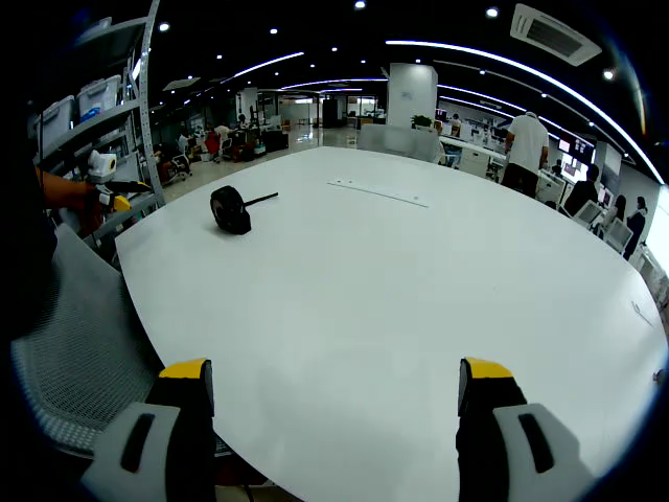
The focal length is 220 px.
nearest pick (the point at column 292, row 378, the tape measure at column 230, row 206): The point at column 292, row 378.
